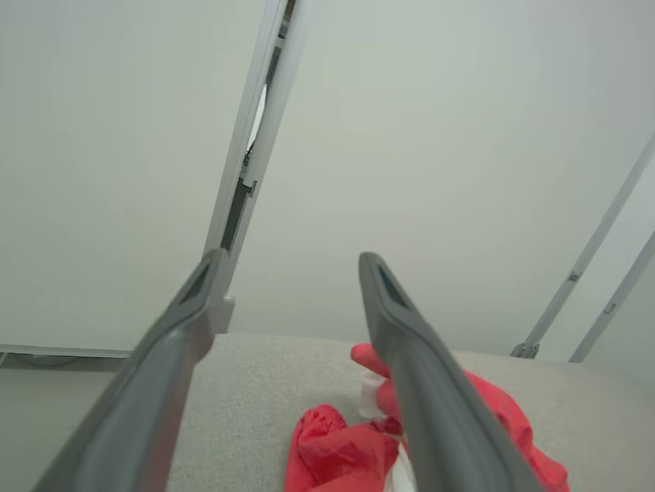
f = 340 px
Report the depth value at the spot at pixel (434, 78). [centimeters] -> The camera is 68 cm from the spot at pixel (434, 78).
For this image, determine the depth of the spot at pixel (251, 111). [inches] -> The spot at pixel (251, 111) sits about 23 in away.
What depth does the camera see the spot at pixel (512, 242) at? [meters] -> The camera is 0.99 m from the spot at pixel (512, 242).
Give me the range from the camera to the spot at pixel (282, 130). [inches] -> It's roughly 24 in from the lens.
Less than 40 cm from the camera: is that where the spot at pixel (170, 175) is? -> no
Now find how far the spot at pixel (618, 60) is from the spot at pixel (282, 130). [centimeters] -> Straight line: 88 cm.
